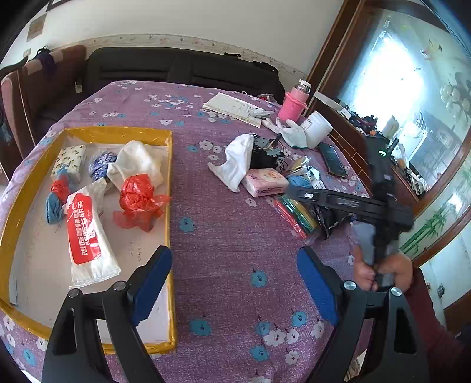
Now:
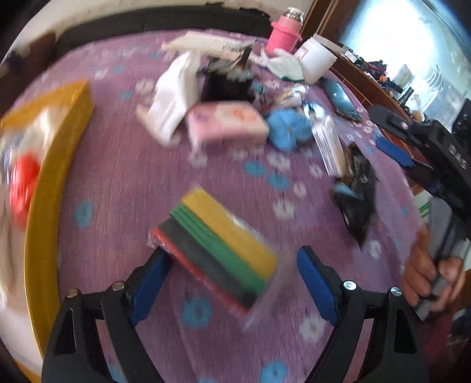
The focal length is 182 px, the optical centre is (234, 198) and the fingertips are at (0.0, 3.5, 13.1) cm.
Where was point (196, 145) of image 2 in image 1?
[252, 194]
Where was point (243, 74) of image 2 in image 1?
[274, 151]
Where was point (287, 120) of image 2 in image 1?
[298, 183]
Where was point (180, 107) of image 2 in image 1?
[242, 170]
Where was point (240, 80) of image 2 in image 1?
[274, 155]
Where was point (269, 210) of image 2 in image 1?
[289, 232]
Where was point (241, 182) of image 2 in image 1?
[274, 216]
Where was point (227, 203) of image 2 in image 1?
[269, 228]
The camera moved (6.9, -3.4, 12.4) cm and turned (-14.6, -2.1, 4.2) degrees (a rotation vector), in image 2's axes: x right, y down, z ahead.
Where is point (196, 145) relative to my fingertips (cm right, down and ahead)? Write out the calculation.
In image 1: (252, 194)
Lens distortion: small
With the camera's turn undone = (252, 194) rotated by (14.6, 2.1, -4.2) degrees = (258, 145)
Disparity in x = 258 - 196 = 62 px
Pixels from centre = 258 - 234 = 24 px
Depth = (focal length · move right - pixels from centre · move ahead) / disparity = (182 · 6.9 - 24 · 12.4) / 62 = (1255.8 - 297.6) / 62 = 958.2 / 62 = 15.5 cm
Right of the camera ≈ -3.4 cm
Down from the camera ≈ -4.7 cm
From the fingertips = (right, down, depth) - fingertips = (-3.4, -4.7, 15.5) - (0.0, 3.5, 13.1) = (-3.4, -8.2, 2.4) cm
If I closed now, would that point be between the fingertips? no
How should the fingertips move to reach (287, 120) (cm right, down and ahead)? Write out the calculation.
In image 1: (298, 183)
Lens distortion: significant, but it mostly cancels in the depth
With the camera's turn undone = (298, 183) rotated by (14.6, 2.1, -4.2) degrees = (307, 128)
Disparity in x = 307 - 287 = 20 px
Pixels from centre = 307 - 234 = 73 px
Depth = (focal length · move right - pixels from centre · move ahead) / disparity = (182 · 6.9 - 73 · 12.4) / 20 = (1255.8 - 905.2) / 20 = 350.6 / 20 = 17.5 cm
Right of the camera ≈ 5.6 cm
Down from the camera ≈ -8.3 cm
From the fingertips = (right, down, depth) - fingertips = (5.6, -8.3, 17.5) - (0.0, 3.5, 13.1) = (5.6, -11.8, 4.4) cm
If I closed now, would that point be between the fingertips? no
